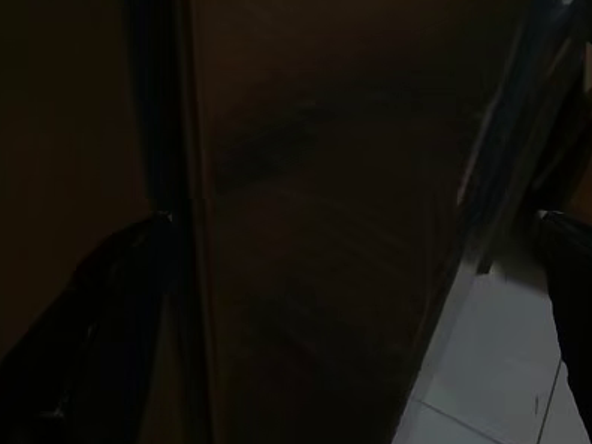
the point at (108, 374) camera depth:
8.0 cm
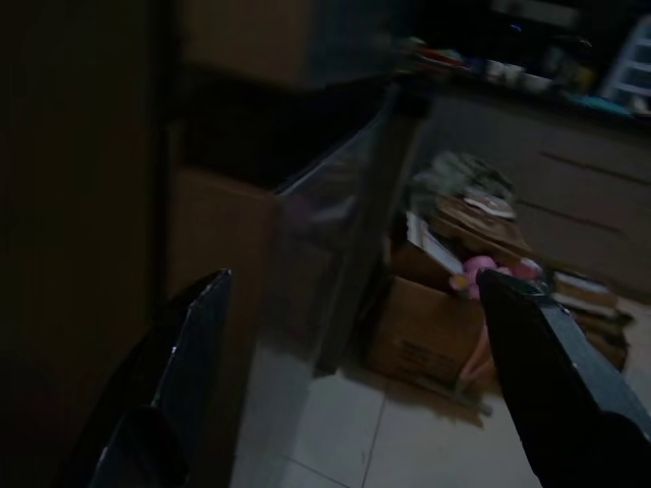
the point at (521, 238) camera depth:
102.9 cm
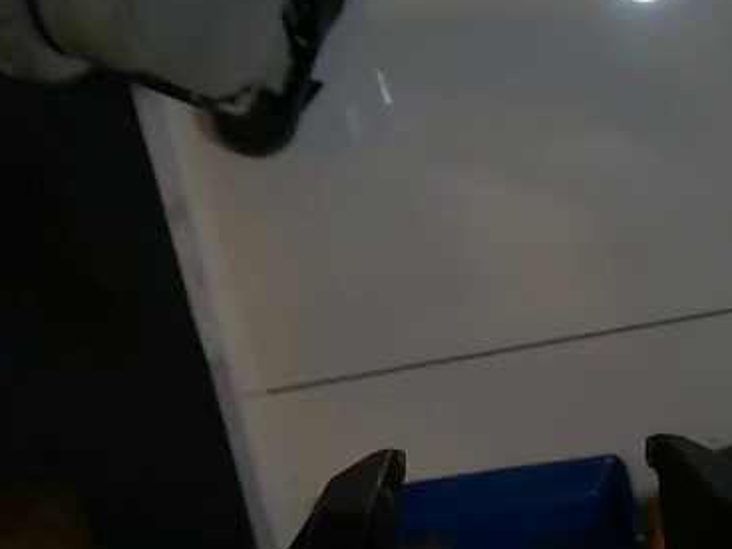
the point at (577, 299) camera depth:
56.5 cm
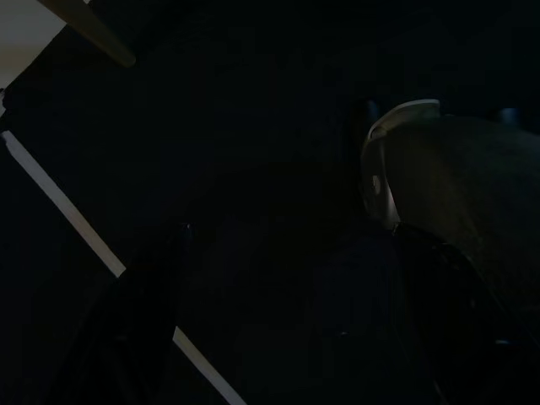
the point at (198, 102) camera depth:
60.7 cm
